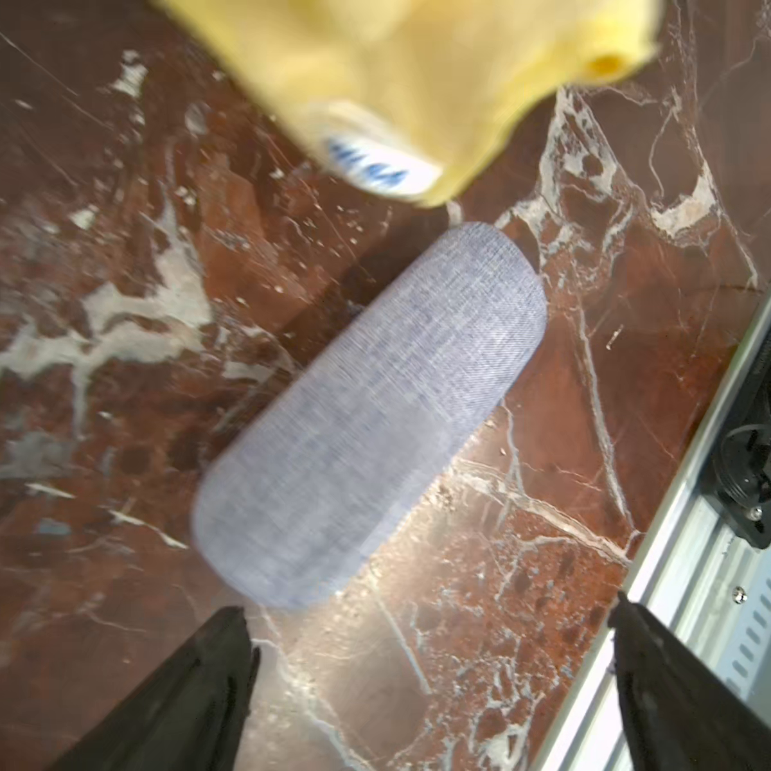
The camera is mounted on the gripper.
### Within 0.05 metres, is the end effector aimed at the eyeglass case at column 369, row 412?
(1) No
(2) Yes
(2) Yes

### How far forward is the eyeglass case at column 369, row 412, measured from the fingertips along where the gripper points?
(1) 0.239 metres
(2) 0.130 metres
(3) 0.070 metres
(3) 0.070 metres

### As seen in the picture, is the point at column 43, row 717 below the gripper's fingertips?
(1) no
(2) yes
(2) yes

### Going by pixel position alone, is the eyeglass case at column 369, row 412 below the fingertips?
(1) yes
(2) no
(2) no

